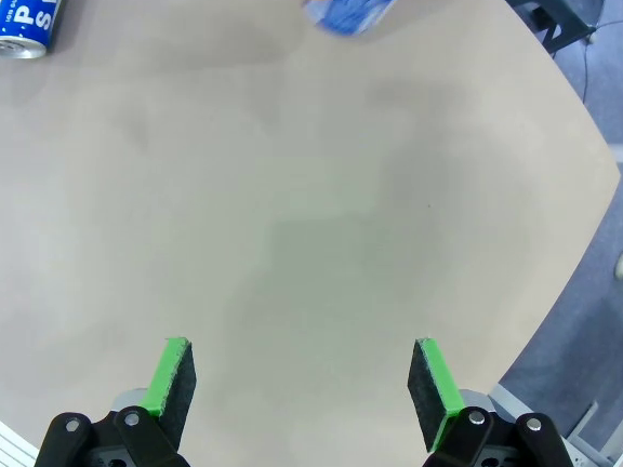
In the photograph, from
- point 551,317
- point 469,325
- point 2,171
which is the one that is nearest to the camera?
point 2,171

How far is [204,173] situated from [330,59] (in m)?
0.123

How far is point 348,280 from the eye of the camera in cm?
29.4

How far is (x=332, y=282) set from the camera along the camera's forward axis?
0.292 metres

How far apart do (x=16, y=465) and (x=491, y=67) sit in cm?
58.6

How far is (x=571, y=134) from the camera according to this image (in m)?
0.324

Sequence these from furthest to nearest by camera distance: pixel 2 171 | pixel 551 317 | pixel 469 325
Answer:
pixel 551 317
pixel 469 325
pixel 2 171

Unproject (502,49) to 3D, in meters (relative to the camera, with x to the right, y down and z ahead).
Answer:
(0.171, -0.168, 0.296)

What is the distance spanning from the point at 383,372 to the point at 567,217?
0.240 meters

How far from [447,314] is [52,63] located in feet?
1.239

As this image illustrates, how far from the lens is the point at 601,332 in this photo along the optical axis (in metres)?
1.521

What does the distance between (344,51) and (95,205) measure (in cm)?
21.3

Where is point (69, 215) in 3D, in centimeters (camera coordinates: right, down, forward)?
(-17.4, -1.5, 24.4)

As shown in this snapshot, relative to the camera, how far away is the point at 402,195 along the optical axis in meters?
0.294

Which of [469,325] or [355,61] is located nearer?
[355,61]

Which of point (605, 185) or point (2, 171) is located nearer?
point (2, 171)

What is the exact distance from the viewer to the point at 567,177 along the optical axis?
0.329m

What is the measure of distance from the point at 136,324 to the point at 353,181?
193 millimetres

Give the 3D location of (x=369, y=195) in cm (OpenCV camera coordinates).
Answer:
(4.3, -2.9, 28.8)

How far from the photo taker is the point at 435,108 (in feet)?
0.951

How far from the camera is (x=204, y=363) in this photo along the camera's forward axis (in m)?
0.280

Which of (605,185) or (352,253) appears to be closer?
(352,253)

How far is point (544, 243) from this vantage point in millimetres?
332
